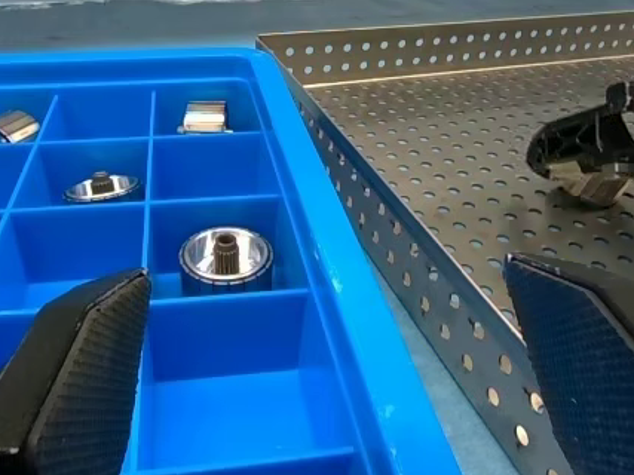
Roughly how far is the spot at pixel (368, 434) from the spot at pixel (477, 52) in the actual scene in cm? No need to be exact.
38 centimeters
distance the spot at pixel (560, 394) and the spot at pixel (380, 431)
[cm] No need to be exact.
5 centimeters
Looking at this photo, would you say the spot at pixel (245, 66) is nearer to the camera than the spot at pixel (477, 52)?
yes
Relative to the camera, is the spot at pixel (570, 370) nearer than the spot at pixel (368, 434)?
yes
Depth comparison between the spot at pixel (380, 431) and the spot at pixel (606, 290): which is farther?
the spot at pixel (380, 431)
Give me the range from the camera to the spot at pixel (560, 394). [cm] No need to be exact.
9 centimeters
